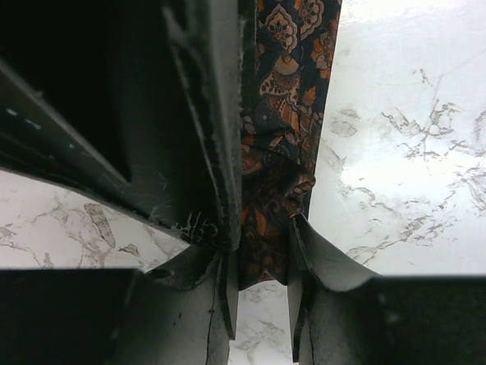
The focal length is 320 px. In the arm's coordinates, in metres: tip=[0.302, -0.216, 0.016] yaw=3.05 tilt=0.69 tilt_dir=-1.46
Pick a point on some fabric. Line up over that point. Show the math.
Fabric: at (298, 3)
Going straight down, the gripper lands at: (263, 211)
Gap right in the image ≈ 0.015 m
Gap up in the image ≈ 0.089 m
Image right, in the arm's axes = (cos(yaw), sin(yaw)) = (cos(3.05), sin(3.05)) = (-0.996, 0.091)
Image up, in the arm's axes = (-sin(yaw), cos(yaw)) = (-0.091, -0.996)
Move = gap right * image right + gap up * image up = 0.015 * (-0.996, 0.091) + 0.089 * (-0.091, -0.996) = (-0.023, -0.087) m
Target = tip + move = (0.302, -0.216) + (-0.023, -0.087) = (0.279, -0.303) m
Distance to move = sqrt((-0.023)^2 + (-0.087)^2) = 0.090 m
Lined up to begin with (within 0.02 m)? 0.090 >= 0.02, so no
